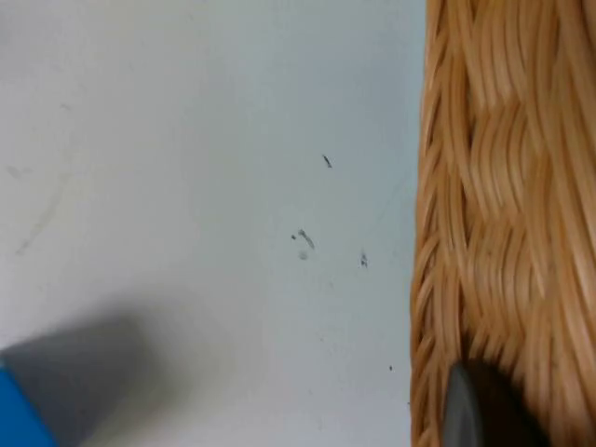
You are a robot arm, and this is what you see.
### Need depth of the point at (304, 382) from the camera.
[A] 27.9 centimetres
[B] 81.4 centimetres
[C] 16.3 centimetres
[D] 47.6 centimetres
[A] 27.9 centimetres

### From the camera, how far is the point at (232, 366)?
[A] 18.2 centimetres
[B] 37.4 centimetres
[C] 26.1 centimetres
[C] 26.1 centimetres

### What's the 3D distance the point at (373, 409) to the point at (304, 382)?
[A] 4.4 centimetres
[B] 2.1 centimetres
[A] 4.4 centimetres

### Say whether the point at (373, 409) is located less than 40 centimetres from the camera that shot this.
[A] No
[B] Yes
[B] Yes

